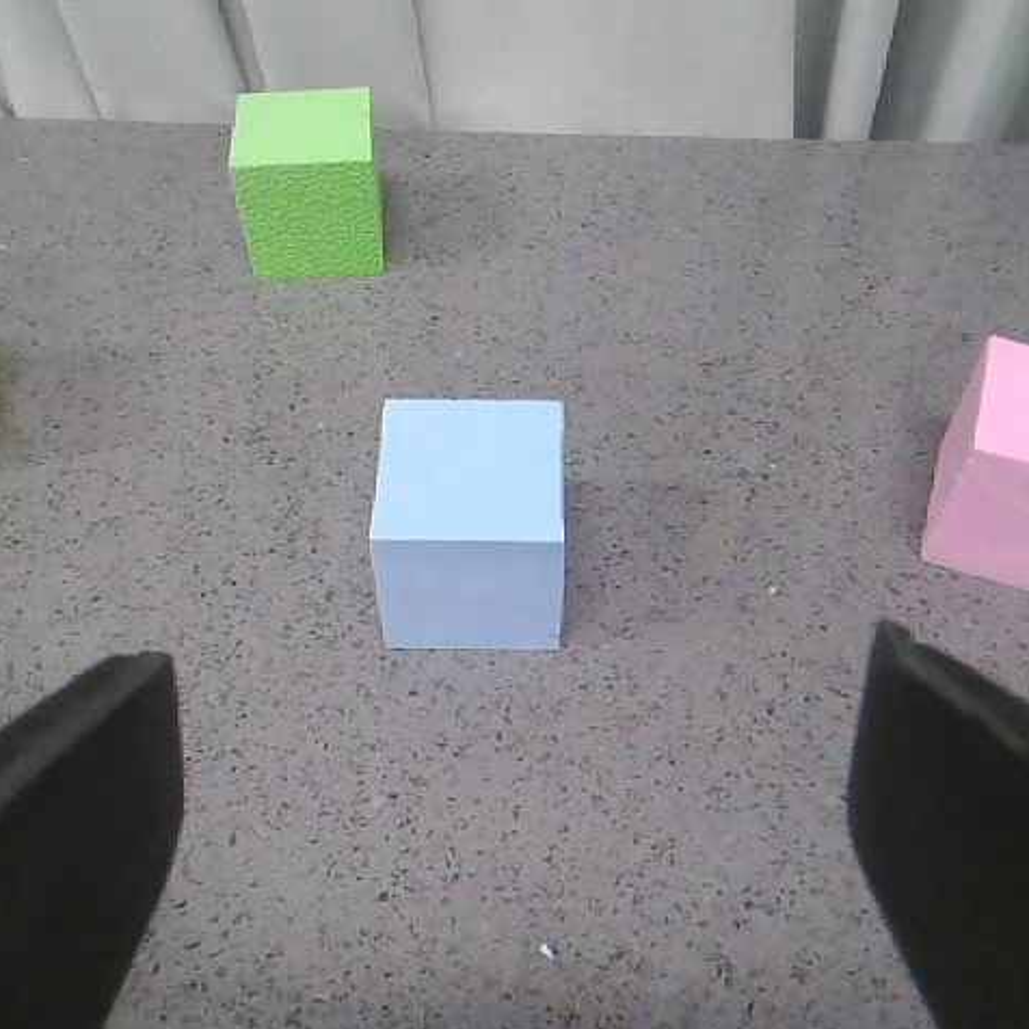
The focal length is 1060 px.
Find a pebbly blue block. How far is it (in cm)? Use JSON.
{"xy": [465, 535], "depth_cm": 31.6}
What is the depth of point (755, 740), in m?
0.338
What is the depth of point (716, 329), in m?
0.473
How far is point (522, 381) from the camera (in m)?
0.451
